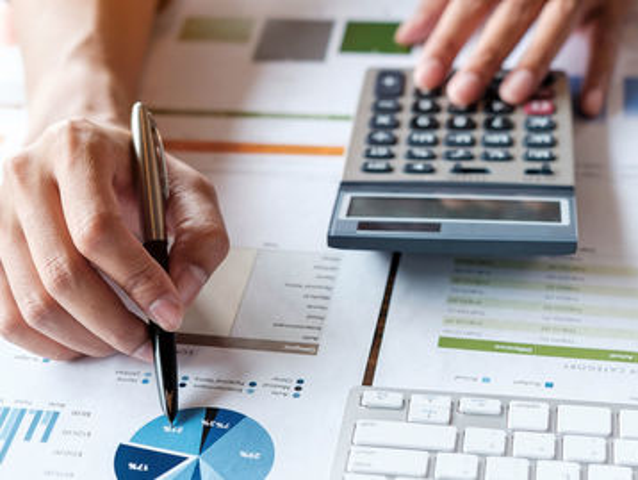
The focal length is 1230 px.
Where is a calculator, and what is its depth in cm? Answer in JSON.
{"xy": [457, 172], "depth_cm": 54.8}
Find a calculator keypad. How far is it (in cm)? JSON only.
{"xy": [460, 134], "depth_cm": 56.3}
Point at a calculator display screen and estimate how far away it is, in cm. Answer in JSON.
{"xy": [455, 209], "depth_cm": 53.0}
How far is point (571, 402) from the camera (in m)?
0.490
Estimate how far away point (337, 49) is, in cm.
64.5
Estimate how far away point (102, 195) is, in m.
0.487
